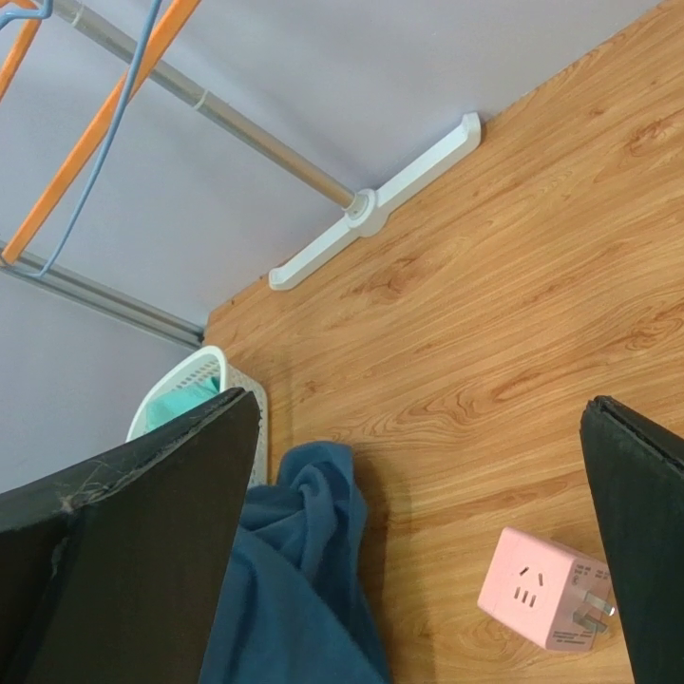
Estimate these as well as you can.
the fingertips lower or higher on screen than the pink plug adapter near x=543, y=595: higher
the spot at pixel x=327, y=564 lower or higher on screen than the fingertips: lower
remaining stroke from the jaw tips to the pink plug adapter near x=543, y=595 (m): 0.039
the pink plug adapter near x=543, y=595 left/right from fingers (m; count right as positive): +0.081
